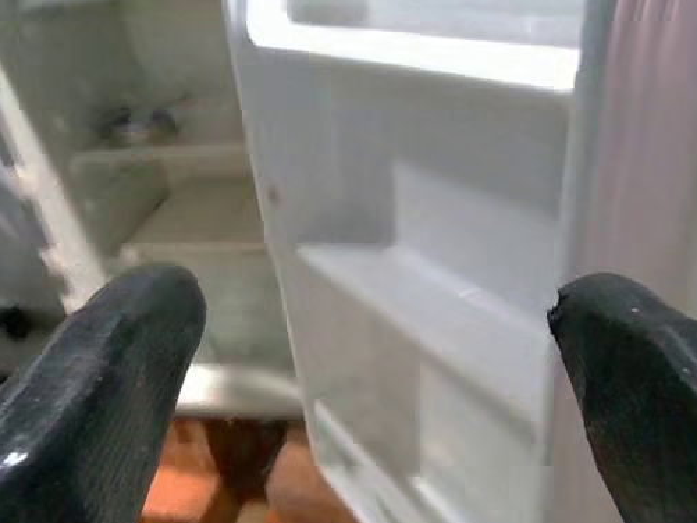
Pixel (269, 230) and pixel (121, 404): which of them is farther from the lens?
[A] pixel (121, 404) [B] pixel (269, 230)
[B] pixel (269, 230)
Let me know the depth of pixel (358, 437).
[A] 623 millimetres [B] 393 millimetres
[A] 623 millimetres
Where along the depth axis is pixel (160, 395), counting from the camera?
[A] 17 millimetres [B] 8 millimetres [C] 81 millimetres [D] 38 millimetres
[C] 81 millimetres
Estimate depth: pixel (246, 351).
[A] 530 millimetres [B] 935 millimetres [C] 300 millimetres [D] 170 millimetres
[B] 935 millimetres
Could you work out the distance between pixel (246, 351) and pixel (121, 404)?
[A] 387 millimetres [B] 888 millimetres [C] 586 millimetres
[B] 888 millimetres
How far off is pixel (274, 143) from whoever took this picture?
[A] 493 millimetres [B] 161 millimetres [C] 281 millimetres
[A] 493 millimetres
